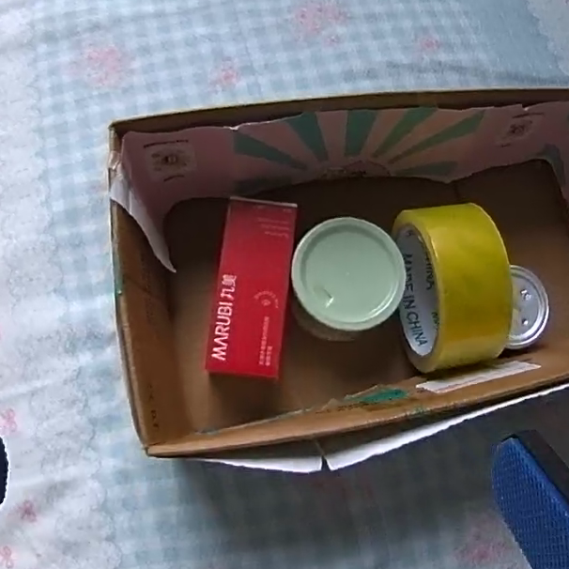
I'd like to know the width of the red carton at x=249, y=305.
4.1 cm.
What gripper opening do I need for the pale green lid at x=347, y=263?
6.7 cm.
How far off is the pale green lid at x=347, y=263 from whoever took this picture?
33.7 cm.
